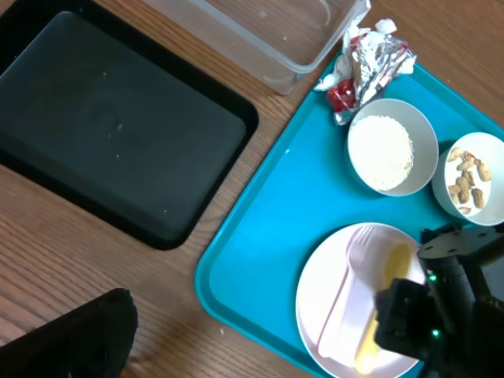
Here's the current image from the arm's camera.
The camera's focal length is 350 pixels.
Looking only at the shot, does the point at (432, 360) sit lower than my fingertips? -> Yes.
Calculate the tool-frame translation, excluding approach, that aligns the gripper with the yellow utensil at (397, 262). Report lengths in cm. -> In gripper coordinates, pointing the fingers straight at the yellow utensil at (397, 262) calls for a shift of 11.8 cm to the right and 21.1 cm down.
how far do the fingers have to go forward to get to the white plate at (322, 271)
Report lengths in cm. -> That'd be 25.9 cm.
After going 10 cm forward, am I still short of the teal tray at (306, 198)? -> Yes
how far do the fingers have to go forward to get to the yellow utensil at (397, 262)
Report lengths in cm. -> About 28.3 cm along the axis.
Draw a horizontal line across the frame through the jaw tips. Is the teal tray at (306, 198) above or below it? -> In the frame, the teal tray at (306, 198) is above the jaw tips.
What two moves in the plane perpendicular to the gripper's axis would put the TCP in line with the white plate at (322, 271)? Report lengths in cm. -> The in-plane displacement from the gripper axis to the white plate at (322, 271) amounts to 2.3 cm to the right and 20.5 cm down.
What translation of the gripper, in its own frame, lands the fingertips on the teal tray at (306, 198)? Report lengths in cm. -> Using the gripper's own axes, the move from the fingertips to the teal tray at (306, 198) is 0.3 cm to the right, 13.5 cm down and 31.1 cm forward.
